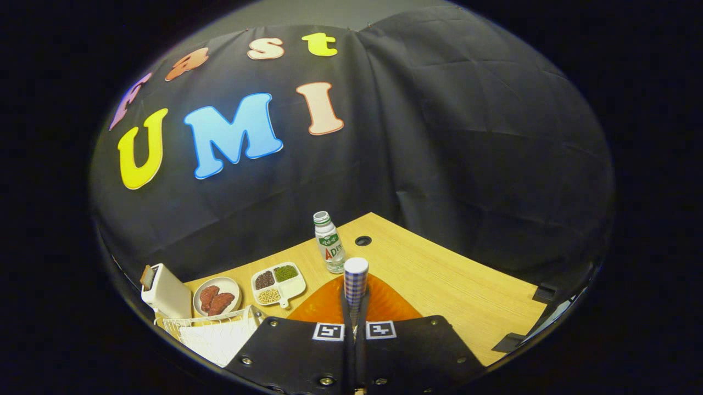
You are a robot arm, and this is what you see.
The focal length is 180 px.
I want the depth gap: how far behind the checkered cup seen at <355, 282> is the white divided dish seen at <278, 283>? 33.2 centimeters.
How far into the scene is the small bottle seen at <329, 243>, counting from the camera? 42.5 centimeters.
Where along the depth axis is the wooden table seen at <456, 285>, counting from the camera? 35.1 centimeters.
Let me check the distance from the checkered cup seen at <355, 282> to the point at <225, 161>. 69.7 centimeters.
